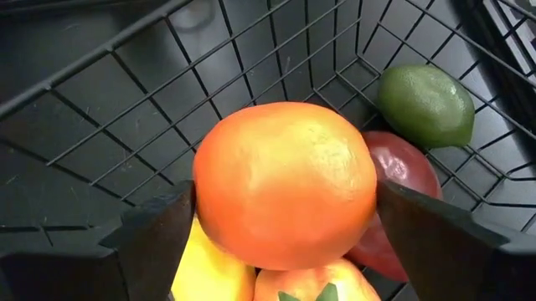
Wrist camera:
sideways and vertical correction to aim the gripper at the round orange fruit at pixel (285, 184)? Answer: left 0.5 centimetres, up 1.7 centimetres
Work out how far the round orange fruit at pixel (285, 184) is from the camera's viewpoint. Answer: 8.3 centimetres
